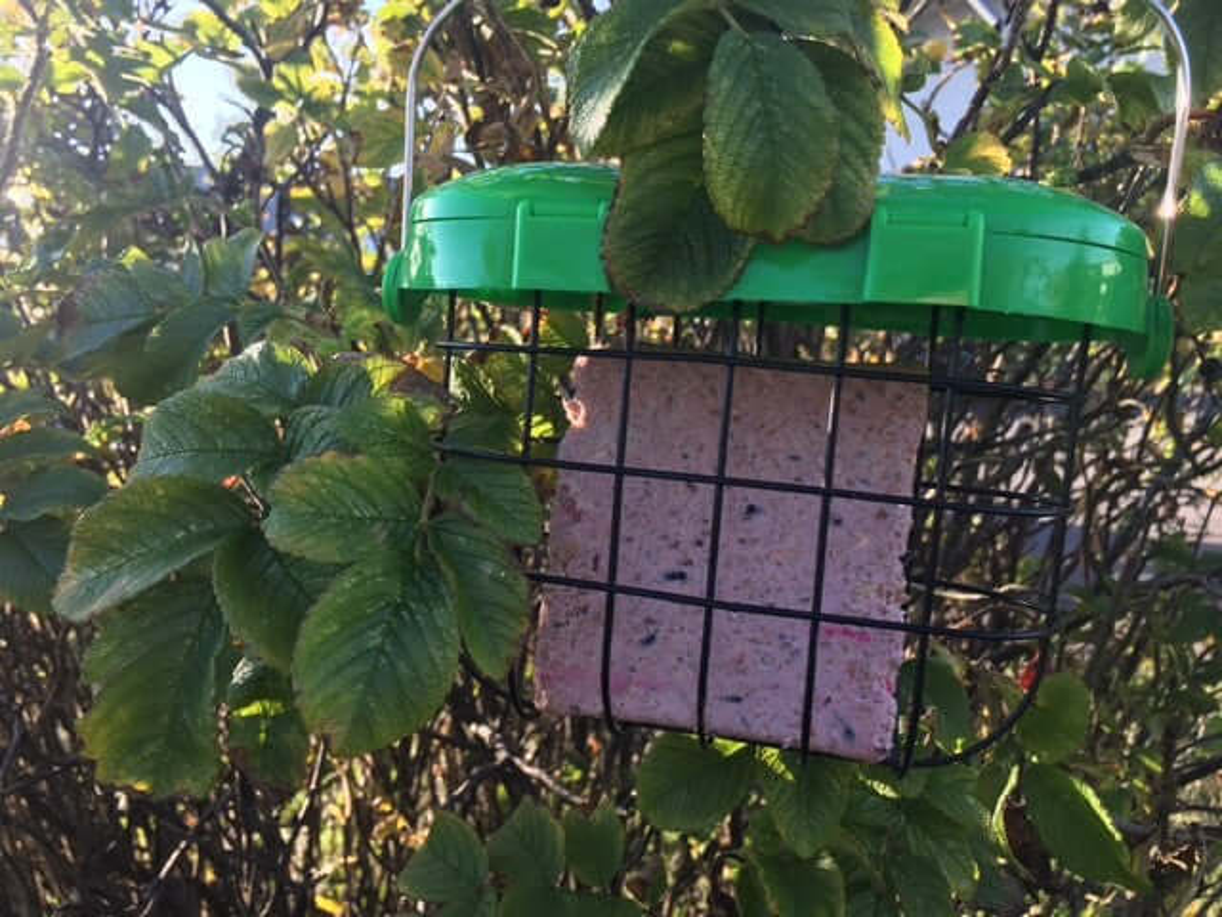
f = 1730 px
[request] What's the wire grid at (925, 499)'s width? Use mm. Roughly is fine. Number only.
[reply] 182
[request] What does the green leaf at (157, 692) measure across? Use mm. Roughly is fine. Number only.
[reply] 32
[request] Please estimate how far the green leaf at (157, 692) lies from the metal bar at (789, 363). Use mm. Roughly is fine. Number only.
[reply] 173
